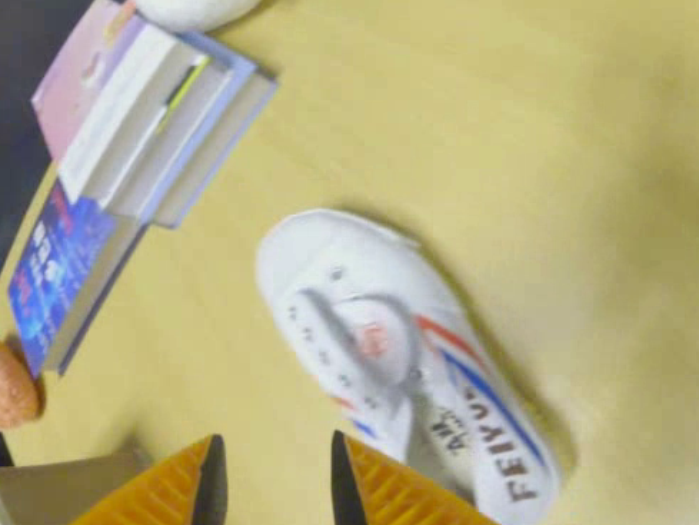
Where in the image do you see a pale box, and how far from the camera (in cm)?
(29, 499), 24.2 cm

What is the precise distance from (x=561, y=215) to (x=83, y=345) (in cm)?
47.9

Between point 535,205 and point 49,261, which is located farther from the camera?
point 49,261

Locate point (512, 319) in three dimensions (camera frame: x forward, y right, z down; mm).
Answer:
(245, 90, 35)

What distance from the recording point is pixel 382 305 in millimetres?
226

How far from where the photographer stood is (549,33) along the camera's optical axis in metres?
0.24

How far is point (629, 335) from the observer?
212 mm

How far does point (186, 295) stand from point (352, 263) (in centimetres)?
19.1

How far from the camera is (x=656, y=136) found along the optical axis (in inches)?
8.20

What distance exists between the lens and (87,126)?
33.1cm

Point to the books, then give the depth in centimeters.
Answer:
(136, 149), 33.0 centimeters

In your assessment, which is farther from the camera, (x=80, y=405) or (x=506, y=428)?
(x=80, y=405)

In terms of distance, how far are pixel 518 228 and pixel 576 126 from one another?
0.249 feet

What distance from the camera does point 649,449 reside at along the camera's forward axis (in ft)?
0.65

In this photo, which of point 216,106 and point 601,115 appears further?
point 216,106

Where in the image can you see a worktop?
(615, 92)

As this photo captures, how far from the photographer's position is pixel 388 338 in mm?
221

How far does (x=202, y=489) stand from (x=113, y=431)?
393 millimetres

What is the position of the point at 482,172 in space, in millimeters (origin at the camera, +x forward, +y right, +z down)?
(260, 78, -59)

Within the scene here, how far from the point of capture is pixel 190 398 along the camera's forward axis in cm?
35.9
